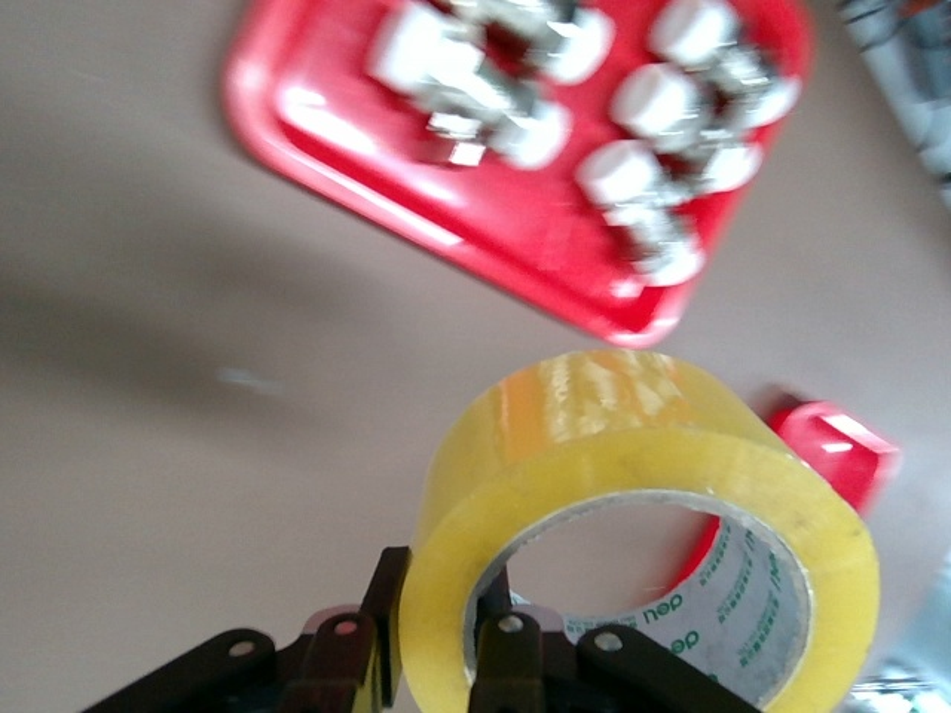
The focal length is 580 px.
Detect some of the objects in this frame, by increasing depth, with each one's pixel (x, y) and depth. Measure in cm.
- metal valve with white caps: [427, 55]; 28.0 cm
- red plastic object: [299, 95]; 29.8 cm
- metal valve with white caps: [566, 40]; 30.9 cm
- metal valve with white caps: [699, 36]; 34.5 cm
- metal valve with white caps: [670, 109]; 35.6 cm
- metal valve with white caps: [624, 178]; 35.9 cm
- red plastic object: [855, 461]; 68.7 cm

